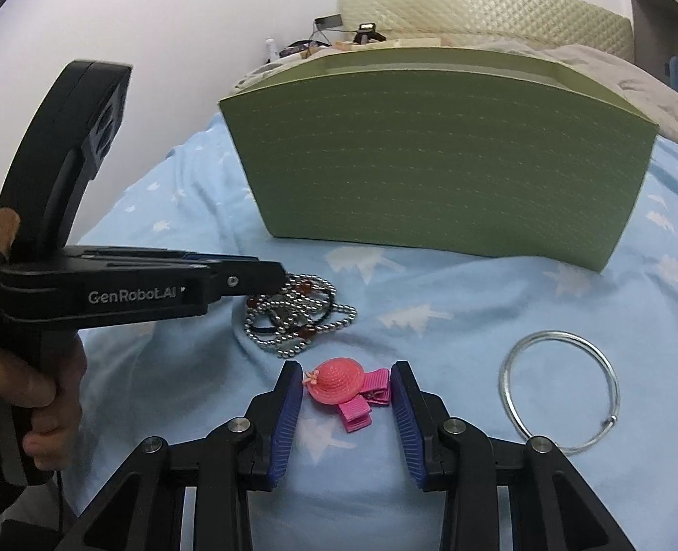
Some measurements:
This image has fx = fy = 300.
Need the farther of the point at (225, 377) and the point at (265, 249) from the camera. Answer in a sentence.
The point at (265, 249) sits farther back.

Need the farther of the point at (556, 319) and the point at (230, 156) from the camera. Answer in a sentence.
The point at (230, 156) sits farther back.

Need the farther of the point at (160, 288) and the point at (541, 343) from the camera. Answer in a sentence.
The point at (541, 343) sits farther back.

